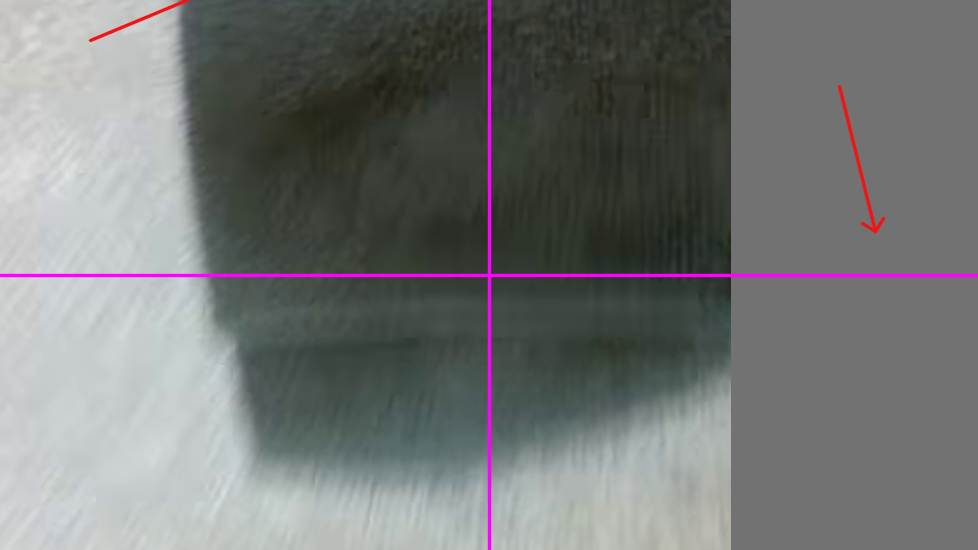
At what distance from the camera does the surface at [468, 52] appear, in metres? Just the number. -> 0.219
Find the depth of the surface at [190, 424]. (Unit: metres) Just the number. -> 0.232
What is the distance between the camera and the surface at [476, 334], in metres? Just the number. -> 0.228
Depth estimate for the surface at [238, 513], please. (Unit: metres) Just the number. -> 0.234
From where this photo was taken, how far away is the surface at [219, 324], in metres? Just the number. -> 0.230
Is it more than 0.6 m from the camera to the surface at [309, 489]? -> nope
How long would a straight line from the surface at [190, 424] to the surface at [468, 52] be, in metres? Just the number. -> 0.101
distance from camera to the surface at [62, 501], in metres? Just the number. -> 0.232
